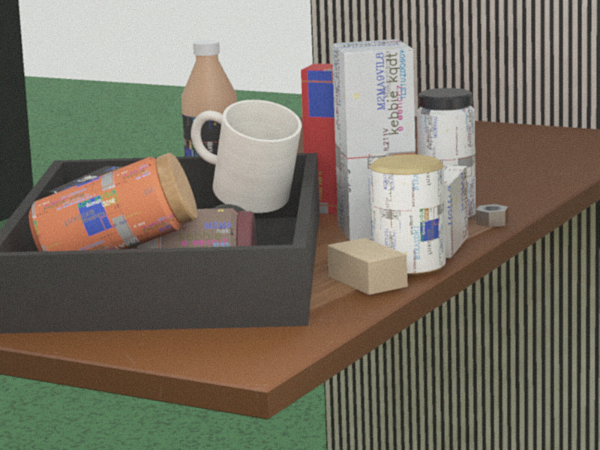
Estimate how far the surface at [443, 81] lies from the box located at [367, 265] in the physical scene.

0.87 metres

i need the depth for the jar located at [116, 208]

1.64 metres

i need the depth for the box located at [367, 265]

1.70 metres

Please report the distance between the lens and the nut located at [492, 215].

1.93 metres

